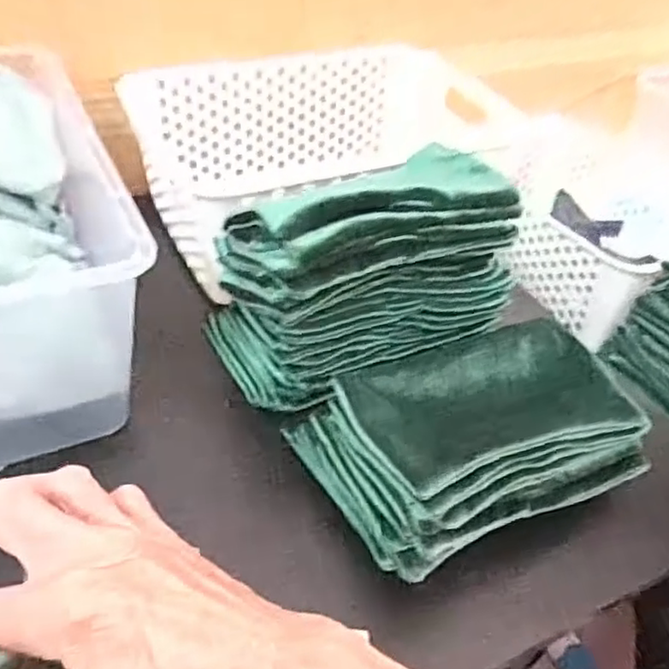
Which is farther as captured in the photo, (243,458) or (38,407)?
(243,458)

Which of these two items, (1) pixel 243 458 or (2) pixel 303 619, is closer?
(2) pixel 303 619

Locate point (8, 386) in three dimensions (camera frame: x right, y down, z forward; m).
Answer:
(-0.187, 0.030, 0.386)

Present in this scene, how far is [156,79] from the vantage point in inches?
22.66

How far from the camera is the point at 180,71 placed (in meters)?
0.582

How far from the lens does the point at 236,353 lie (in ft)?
1.572

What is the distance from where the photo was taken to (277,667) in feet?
0.733

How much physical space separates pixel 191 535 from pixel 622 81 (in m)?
0.776

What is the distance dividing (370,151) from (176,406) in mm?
340

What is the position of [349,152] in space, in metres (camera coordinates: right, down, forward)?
(0.016, -0.193, 0.714)

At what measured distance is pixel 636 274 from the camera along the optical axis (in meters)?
0.576

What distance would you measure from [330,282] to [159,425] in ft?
0.916

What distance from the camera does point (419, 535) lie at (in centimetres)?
33.6

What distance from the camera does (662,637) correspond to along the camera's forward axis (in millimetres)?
811

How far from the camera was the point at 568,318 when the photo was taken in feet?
2.137

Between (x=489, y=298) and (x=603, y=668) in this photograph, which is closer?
(x=489, y=298)

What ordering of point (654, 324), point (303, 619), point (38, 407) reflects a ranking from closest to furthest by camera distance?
1. point (303, 619)
2. point (38, 407)
3. point (654, 324)

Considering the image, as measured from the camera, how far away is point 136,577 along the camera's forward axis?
0.765 feet

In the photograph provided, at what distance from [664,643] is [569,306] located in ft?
1.523

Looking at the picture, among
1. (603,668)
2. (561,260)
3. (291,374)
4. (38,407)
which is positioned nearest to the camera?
(38,407)

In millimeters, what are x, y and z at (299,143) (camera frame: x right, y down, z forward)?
(-35, -193, 680)

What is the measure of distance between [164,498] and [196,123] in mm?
339

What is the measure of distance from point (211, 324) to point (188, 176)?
0.203 metres
